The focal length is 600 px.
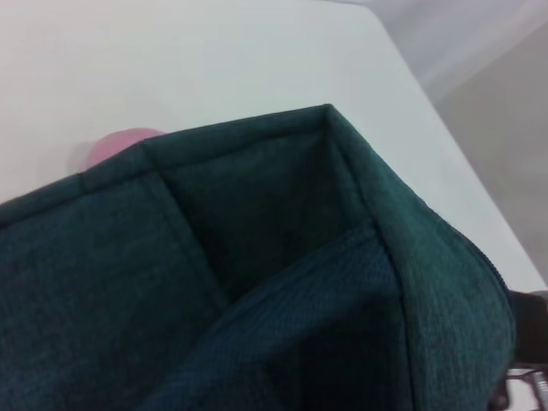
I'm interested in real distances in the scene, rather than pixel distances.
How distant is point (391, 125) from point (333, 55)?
10.0 centimetres

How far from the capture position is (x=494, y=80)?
1268 mm

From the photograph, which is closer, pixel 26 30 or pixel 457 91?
pixel 26 30

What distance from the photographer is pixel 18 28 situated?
375 mm

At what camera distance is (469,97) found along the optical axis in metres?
1.31

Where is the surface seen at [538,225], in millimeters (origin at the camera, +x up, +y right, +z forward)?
(-41, 545, 1253)

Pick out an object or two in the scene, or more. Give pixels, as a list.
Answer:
- peach (118, 148)
- bag (279, 296)

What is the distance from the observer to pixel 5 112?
340 millimetres

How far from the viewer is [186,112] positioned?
44.5cm

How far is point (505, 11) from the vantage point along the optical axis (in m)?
1.01

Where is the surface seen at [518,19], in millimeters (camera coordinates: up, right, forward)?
(332, 433, 1082)

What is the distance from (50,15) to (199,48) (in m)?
0.13

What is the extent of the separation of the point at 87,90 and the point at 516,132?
1.07m

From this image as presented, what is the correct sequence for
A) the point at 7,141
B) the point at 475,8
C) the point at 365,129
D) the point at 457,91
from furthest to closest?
the point at 457,91
the point at 475,8
the point at 365,129
the point at 7,141

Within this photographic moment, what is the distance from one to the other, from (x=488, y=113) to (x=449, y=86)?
0.10 m

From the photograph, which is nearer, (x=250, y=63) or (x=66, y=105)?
(x=66, y=105)

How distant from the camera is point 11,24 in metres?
0.37

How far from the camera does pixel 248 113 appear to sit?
498 millimetres
